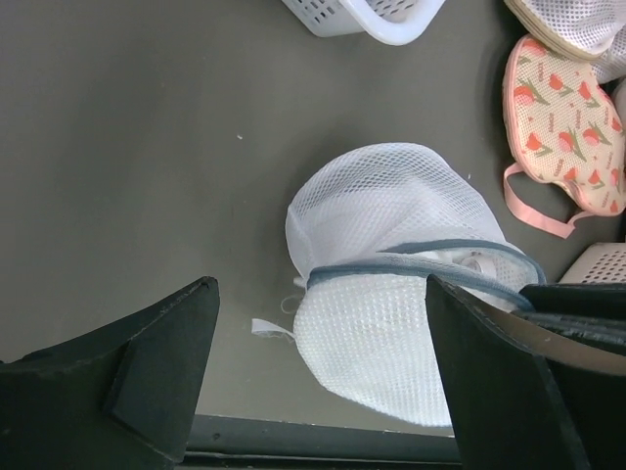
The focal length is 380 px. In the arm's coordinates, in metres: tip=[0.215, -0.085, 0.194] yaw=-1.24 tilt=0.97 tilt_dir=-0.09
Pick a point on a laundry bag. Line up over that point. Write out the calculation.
Laundry bag: at (385, 217)
Going straight down, the gripper lands at: (207, 257)
Gap right in the image ≈ 0.086 m
Gap up in the image ≈ 0.030 m
Image right, in the arm's axes = (cos(yaw), sin(yaw)) = (cos(-1.24), sin(-1.24)) = (0.325, -0.946)
Image up, in the arm's axes = (-sin(yaw), cos(yaw)) = (0.946, 0.325)
Move = gap right × image right + gap up × image up = 0.086 × (0.325, -0.946) + 0.030 × (0.946, 0.325) = (0.056, -0.072) m
New position = tip + move = (0.215, -0.085) + (0.056, -0.072) = (0.271, -0.157) m
Distance to move = √(0.056² + (-0.072)²) = 0.091 m
Lined up to begin with (within 0.02 m)? 0.091 ≥ 0.02, so no
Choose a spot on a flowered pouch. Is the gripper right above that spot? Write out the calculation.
Flowered pouch: at (563, 124)
Going straight down, the gripper lands at: (207, 257)
Gap right in the image ≈ 0.399 m
Gap up in the image ≈ 0.144 m
Image right, in the arm's axes = (cos(yaw), sin(yaw)) = (cos(-1.24), sin(-1.24)) = (0.325, -0.946)
Image up, in the arm's axes = (-sin(yaw), cos(yaw)) = (0.946, 0.325)
Move = gap right × image right + gap up × image up = 0.399 × (0.325, -0.946) + 0.144 × (0.946, 0.325) = (0.266, -0.331) m
New position = tip + move = (0.215, -0.085) + (0.266, -0.331) = (0.481, -0.416) m
Distance to move = √(0.266² + (-0.331)²) = 0.425 m
Lined up (within 0.02 m)? 0.425 ≥ 0.02, so no
